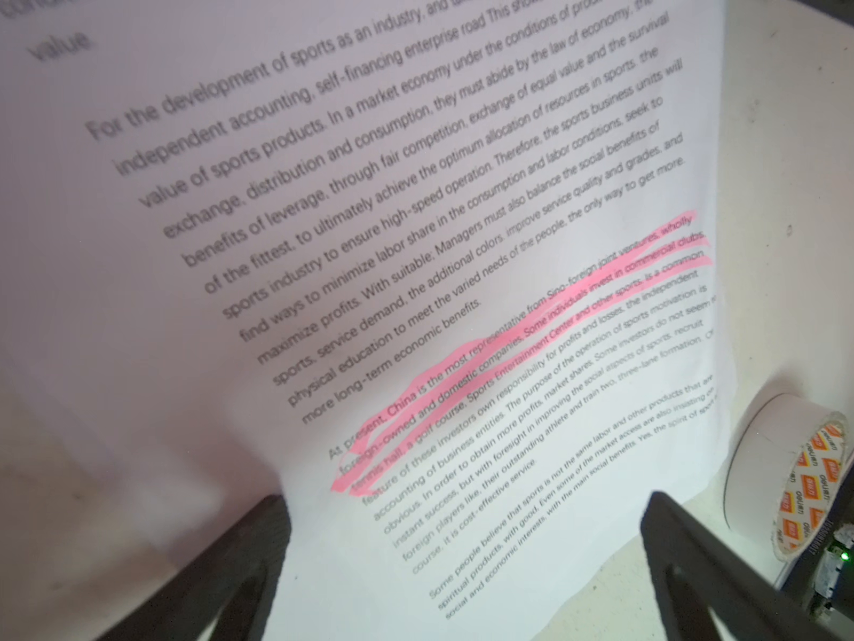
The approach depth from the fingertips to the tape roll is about 7.9 centimeters.
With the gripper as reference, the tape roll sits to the right.
